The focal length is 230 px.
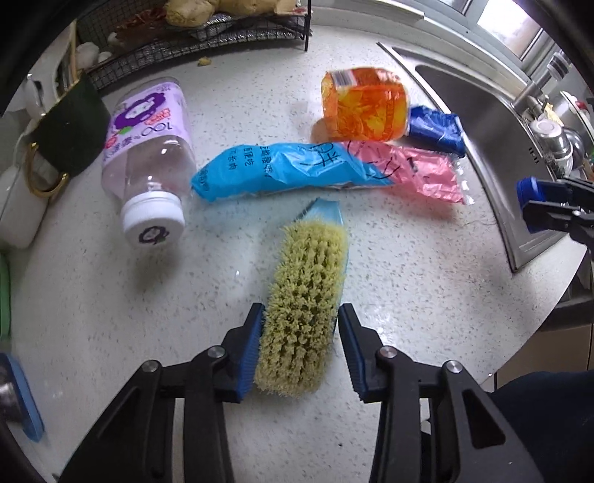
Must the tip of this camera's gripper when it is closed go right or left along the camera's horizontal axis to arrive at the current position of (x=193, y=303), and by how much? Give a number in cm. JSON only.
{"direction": "left", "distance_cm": 6.9}

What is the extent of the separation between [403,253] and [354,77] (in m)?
0.135

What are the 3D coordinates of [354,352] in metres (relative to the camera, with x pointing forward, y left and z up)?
(0.078, -0.021, -0.039)

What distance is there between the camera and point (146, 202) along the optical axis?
10.8 centimetres

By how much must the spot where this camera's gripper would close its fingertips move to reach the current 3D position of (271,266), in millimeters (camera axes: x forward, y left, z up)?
(16, 18, 23)

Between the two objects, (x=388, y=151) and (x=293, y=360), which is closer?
(x=293, y=360)

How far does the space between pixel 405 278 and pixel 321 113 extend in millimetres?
166

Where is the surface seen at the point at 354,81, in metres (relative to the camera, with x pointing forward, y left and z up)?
(0.127, -0.039, 0.119)

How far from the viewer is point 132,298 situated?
130mm

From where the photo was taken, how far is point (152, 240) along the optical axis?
4.68 inches

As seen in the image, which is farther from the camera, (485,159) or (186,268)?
(485,159)

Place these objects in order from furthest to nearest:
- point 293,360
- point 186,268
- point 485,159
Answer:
1. point 485,159
2. point 186,268
3. point 293,360

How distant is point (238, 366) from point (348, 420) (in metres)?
0.104

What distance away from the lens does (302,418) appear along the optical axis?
0.118 m

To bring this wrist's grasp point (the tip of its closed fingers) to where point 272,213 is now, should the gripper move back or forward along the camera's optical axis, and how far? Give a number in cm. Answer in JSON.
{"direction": "forward", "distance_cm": 2.7}

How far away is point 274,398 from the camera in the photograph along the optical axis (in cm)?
12.1

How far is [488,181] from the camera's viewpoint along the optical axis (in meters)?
0.183

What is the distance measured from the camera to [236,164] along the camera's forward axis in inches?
5.21

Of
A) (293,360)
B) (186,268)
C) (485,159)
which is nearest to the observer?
(293,360)

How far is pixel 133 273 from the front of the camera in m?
0.135

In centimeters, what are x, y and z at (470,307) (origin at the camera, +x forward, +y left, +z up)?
(14.6, -14.3, -4.9)

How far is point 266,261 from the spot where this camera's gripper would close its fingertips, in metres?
0.038

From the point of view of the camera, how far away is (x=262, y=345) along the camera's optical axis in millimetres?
96

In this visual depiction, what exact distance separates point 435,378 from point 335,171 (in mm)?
131

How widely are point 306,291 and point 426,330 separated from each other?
105 mm

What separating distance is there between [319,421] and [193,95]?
0.319 metres

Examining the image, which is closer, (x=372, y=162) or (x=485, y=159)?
(x=372, y=162)
